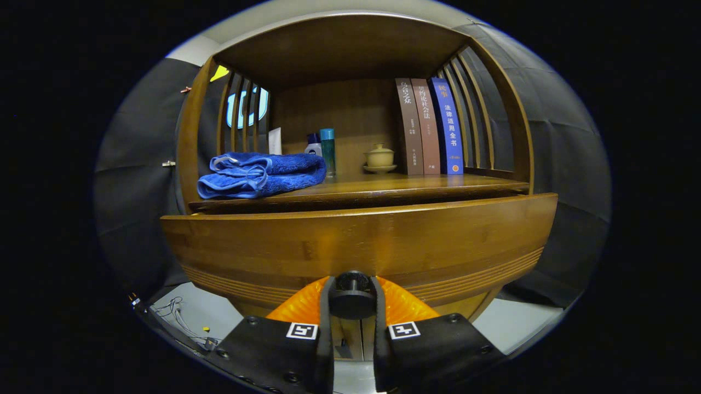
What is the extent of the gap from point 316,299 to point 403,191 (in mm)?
136

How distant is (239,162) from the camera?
0.795 ft

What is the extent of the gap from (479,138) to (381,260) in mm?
348

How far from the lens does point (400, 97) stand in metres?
0.314

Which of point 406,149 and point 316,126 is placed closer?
point 406,149

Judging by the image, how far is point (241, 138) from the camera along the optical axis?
343 mm

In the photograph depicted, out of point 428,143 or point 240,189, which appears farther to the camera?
point 428,143

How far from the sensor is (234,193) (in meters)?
0.199

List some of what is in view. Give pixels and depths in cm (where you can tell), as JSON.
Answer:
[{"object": "folded blue towel", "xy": [257, 174]}, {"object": "white tube", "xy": [275, 141], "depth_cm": 42.8}, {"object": "round black knob", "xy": [352, 295], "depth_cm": 10.9}, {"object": "saucer", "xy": [380, 169], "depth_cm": 42.7}, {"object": "small white bottle", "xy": [312, 146], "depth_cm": 45.1}, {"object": "countertop", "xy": [394, 189], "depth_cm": 18.3}]

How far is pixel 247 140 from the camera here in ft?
1.204

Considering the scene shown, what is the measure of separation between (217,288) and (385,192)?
258 mm

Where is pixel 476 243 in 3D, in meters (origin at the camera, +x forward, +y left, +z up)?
(0.142, -0.119, -0.044)

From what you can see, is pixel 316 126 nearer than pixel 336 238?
No

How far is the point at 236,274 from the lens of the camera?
0.155 meters

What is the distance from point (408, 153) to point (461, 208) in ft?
0.819

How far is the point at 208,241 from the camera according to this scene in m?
0.148

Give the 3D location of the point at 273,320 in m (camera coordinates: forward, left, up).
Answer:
(0.065, 0.041, -0.068)

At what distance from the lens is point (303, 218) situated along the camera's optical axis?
0.140m
